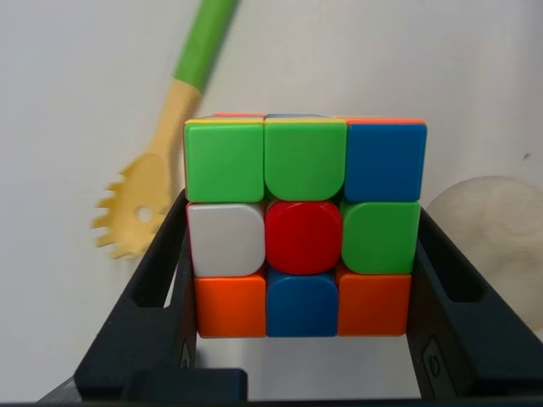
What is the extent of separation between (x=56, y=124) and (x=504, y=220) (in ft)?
0.840

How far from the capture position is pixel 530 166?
18.2 centimetres

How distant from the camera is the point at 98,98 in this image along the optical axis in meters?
0.224

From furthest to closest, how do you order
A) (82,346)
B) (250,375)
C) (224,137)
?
(82,346) > (250,375) > (224,137)

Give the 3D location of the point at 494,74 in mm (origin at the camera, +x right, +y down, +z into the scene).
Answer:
(112, -65, 184)

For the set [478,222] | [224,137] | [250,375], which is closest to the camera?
[224,137]

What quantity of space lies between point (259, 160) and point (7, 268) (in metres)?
0.233

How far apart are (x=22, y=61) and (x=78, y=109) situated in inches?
2.08

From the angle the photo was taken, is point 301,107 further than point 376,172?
Yes

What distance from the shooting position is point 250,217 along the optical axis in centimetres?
9.5

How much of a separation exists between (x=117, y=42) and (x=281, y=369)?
0.712 ft

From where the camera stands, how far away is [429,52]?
0.189 meters

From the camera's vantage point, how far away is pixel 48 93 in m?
0.231

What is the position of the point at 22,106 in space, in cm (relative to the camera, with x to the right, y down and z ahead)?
(-16.2, -6.3, 23.4)

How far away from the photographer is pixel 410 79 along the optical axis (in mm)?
191

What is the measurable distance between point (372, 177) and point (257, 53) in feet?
0.461

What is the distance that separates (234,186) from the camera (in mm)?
93

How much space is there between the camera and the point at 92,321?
0.743ft

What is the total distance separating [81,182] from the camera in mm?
227

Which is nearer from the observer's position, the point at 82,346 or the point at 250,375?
the point at 250,375

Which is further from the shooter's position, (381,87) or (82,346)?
(82,346)

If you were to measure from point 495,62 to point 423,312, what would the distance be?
155 mm

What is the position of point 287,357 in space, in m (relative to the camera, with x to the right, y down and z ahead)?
(0.009, 0.087, 0.204)
